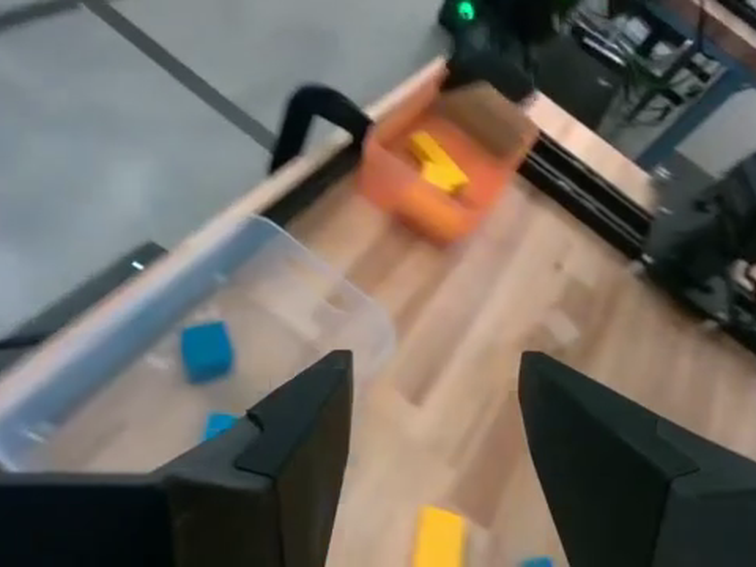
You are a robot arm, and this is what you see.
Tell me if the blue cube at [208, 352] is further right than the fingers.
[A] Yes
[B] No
[B]

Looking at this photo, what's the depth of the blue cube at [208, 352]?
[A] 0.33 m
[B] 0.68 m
[A]

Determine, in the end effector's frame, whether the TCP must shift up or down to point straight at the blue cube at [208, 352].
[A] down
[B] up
[A]

